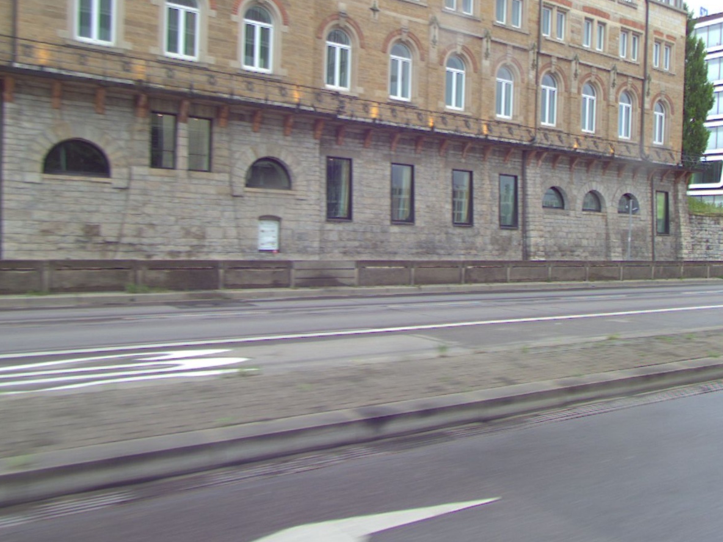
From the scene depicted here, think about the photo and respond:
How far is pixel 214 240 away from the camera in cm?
1941

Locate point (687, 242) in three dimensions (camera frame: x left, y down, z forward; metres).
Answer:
(-18.22, -1.57, 33.55)

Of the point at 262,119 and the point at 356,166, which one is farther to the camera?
the point at 356,166

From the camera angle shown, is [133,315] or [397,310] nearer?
[133,315]

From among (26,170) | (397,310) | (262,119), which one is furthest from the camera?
(262,119)

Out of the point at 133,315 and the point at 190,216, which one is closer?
the point at 133,315

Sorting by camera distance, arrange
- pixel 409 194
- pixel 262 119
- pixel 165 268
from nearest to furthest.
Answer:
pixel 165 268
pixel 262 119
pixel 409 194

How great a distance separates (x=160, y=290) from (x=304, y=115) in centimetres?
872

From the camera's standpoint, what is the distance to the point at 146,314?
11.7 m

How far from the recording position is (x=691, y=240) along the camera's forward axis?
3508cm

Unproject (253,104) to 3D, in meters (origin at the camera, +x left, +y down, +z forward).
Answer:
(3.53, -5.26, 19.52)

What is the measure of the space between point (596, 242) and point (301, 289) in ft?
62.1

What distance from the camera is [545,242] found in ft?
93.1

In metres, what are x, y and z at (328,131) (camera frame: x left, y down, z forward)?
(1.25, -5.05, 22.35)

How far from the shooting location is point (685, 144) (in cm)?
3991

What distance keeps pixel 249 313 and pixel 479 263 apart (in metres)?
11.1

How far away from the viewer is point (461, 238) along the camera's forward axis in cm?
2570

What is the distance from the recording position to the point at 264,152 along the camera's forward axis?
66.8 feet

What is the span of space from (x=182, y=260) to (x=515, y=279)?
1175 centimetres

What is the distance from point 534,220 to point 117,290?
18890 millimetres

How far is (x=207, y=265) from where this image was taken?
53.5 feet

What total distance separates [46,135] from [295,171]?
7758mm

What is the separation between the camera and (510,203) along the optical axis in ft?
89.4
